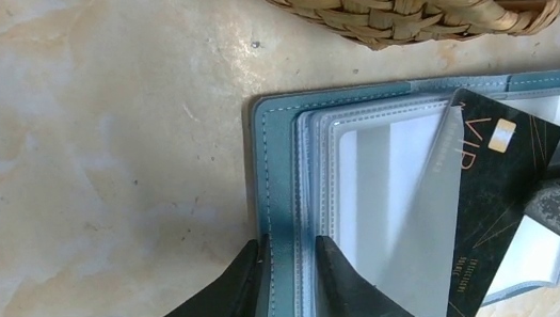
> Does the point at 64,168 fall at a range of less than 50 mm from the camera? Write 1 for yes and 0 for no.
0
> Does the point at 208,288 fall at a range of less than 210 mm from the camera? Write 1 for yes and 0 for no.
1
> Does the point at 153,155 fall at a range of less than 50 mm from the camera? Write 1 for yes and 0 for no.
0
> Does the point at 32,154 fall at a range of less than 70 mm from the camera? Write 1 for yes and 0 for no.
0
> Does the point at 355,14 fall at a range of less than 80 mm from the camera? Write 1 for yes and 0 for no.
0
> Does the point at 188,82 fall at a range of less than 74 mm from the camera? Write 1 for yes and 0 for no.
0
